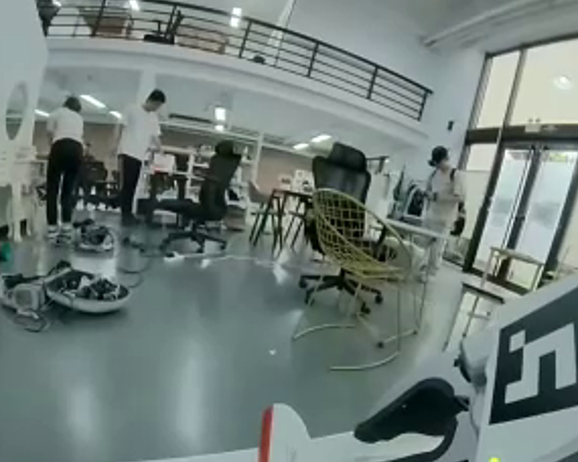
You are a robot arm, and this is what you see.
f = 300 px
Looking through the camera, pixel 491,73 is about 15.9 ft away.
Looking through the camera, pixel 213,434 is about 2.7 ft away.
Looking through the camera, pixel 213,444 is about 2.6 ft away.
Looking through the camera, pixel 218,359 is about 4.1 ft away.
